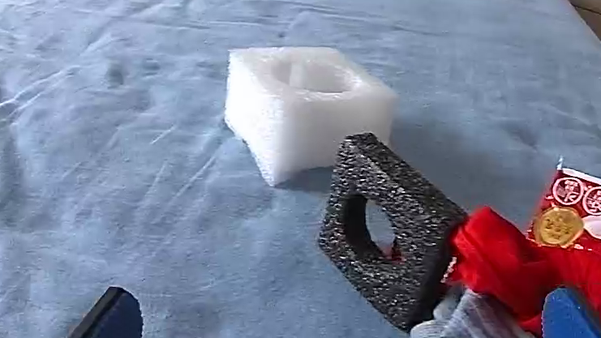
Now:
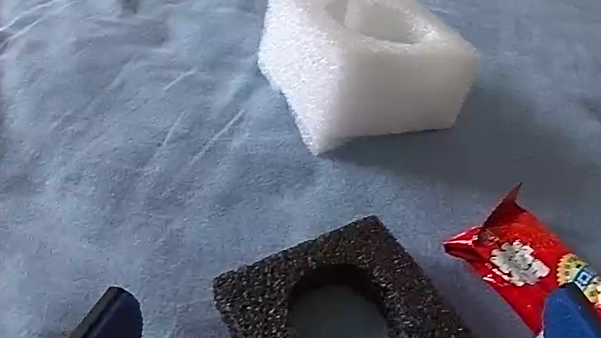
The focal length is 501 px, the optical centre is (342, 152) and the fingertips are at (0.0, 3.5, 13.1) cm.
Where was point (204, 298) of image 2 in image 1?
[189, 290]
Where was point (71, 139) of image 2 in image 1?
[80, 184]
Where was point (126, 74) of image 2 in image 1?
[120, 134]
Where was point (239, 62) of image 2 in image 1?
[210, 119]
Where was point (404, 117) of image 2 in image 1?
[339, 151]
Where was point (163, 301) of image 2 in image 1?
[159, 294]
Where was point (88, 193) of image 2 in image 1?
[97, 223]
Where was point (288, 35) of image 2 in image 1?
[244, 95]
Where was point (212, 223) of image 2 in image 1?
[193, 239]
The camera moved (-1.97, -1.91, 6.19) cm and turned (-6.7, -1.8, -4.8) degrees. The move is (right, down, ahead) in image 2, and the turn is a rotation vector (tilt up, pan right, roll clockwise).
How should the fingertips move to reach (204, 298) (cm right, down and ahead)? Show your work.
Same point in image 1: (189, 290)
Lens distortion: noticeable, but triangulation still works here
Without the rotation = (189, 290) rotated by (6.7, 1.8, 4.8) degrees = (201, 216)
Disparity in y = 216 − 298 = -82 px
Pixels from centre = 216 − 152 = 64 px
Depth = (focal length × move down − pixels from centre × move ahead) ÷ disparity = (501 × (-1.91) − 64 × 6.19) ÷ (-82) = (-956.91 − 396.16) ÷ (-82) = -1353.07 ÷ (-82) = 16.5 cm
Right of the camera ≈ -4.8 cm
Down from the camera ≈ 5.1 cm
From the fingertips = (right, down, depth) − fingertips = (-4.8, 5.1, 16.5) − (0.0, 3.5, 13.1) = (-4.8, 1.6, 3.4) cm
Between the fingers? no
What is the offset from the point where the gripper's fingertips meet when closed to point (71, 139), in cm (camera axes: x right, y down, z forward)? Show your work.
Same point in image 1: (80, 184)
Lens distortion: too large to triangulate
Estimated depth ≈ 21.2 cm
Right of the camera ≈ -12.8 cm
Down from the camera ≈ -0.6 cm
From the fingertips = (right, down, depth) − fingertips = (-12.8, -0.6, 21.2) − (0.0, 3.5, 13.1) = (-12.8, -4.1, 8.1) cm
Between the fingers? no
